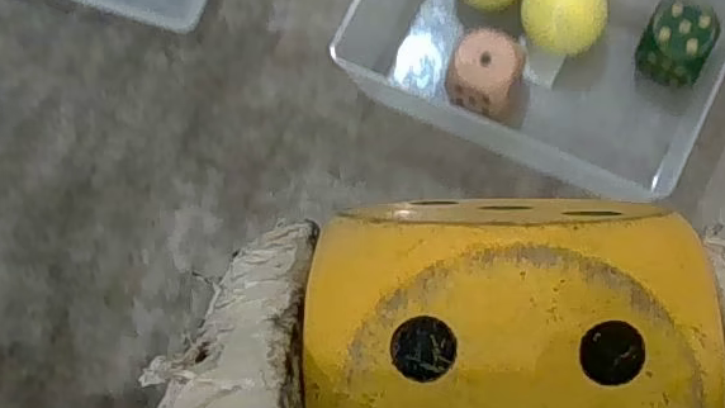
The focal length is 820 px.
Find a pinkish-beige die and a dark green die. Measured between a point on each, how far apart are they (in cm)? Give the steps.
Pinkish-beige die: at (487, 72), depth ~ 60.5 cm
Dark green die: at (677, 41), depth ~ 59.8 cm
Gap across the image ~ 14.2 cm
Depth gap = 60.5 - 59.8 = 0.7 cm
Total distance = sqrt(gap across the image**2 + depth gap**2) = sqrt(14.2**2 + 0.7**2) = 14.2 cm
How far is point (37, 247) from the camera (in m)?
0.662
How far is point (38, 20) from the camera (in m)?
0.695
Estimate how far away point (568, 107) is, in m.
0.648
